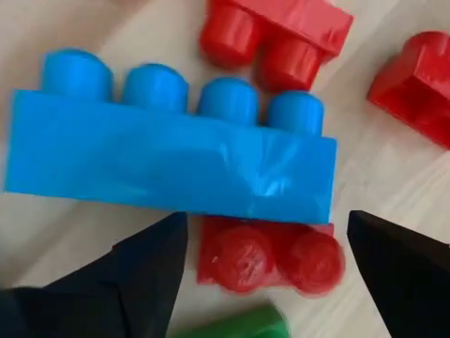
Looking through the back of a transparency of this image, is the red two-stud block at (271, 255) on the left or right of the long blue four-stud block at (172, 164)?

left

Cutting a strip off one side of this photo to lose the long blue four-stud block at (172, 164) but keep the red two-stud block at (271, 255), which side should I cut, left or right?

left

